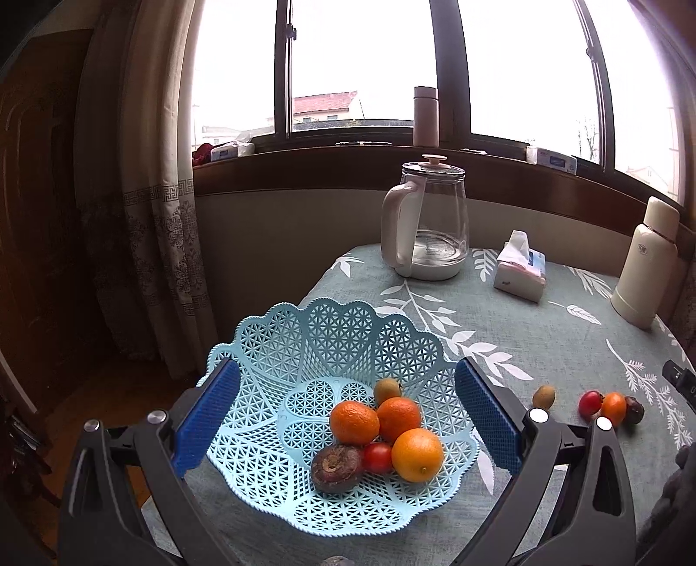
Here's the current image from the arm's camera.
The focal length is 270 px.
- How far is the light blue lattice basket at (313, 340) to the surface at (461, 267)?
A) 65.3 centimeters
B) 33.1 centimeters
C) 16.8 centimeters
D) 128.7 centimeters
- B) 33.1 centimeters
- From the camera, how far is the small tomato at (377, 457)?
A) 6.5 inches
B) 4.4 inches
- A) 6.5 inches
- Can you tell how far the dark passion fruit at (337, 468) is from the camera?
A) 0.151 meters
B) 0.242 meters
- A) 0.151 meters
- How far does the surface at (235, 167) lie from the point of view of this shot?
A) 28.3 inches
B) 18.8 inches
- A) 28.3 inches
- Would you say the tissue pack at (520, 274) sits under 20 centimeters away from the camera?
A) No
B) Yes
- A) No
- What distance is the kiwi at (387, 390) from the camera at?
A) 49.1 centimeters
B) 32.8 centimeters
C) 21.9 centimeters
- C) 21.9 centimeters
